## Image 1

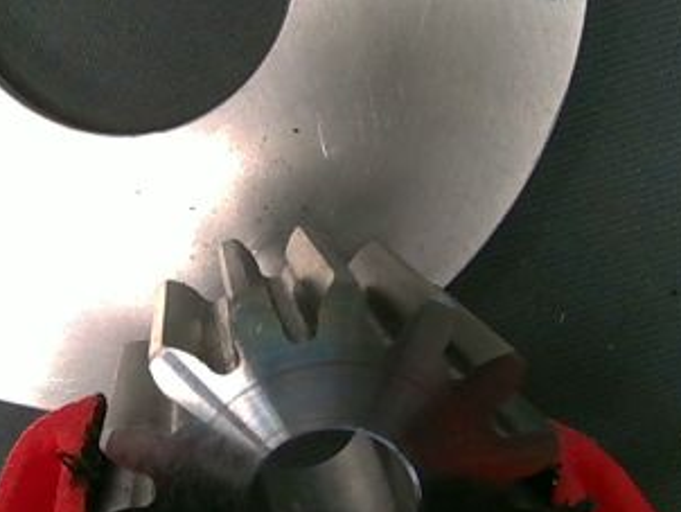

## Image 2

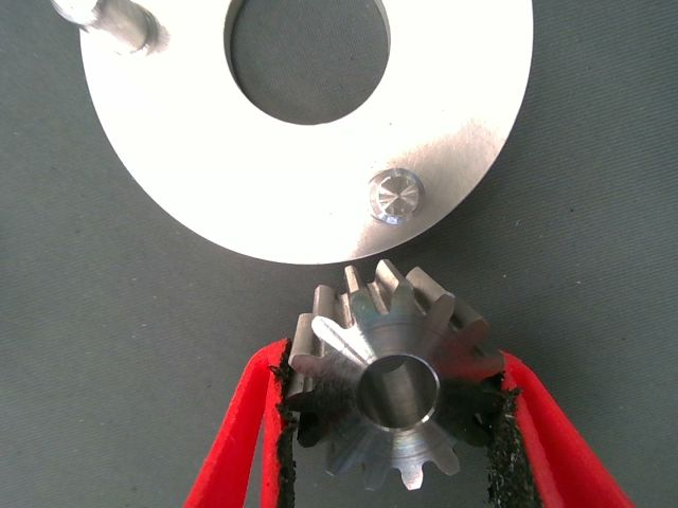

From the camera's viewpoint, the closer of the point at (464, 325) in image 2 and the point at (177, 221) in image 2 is the point at (464, 325) in image 2.
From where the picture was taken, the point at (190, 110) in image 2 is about 125 mm away.
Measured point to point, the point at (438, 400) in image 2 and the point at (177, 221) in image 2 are 101 mm apart.
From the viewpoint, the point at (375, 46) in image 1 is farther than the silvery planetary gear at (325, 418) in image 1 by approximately 49 mm.
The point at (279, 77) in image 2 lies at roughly 129 mm from the camera.
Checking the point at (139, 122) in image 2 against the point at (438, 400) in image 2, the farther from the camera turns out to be the point at (139, 122) in image 2.
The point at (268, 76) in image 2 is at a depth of 129 mm.
